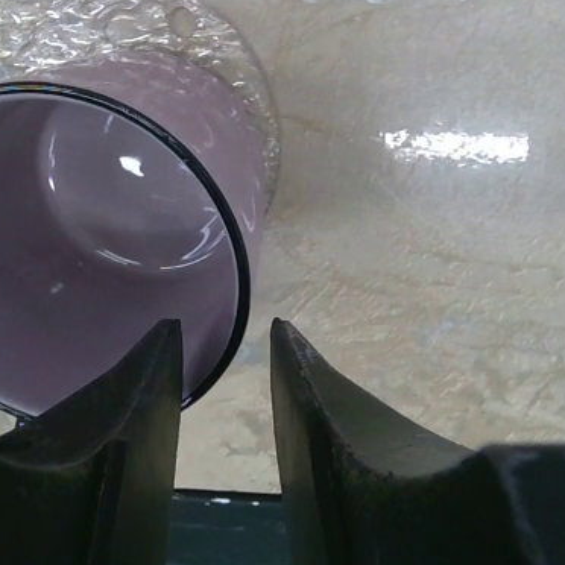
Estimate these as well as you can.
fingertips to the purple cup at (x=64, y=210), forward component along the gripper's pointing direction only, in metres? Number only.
0.070
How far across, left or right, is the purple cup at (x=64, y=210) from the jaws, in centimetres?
5.9 left
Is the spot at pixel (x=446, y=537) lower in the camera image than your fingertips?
yes
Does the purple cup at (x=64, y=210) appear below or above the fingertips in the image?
above
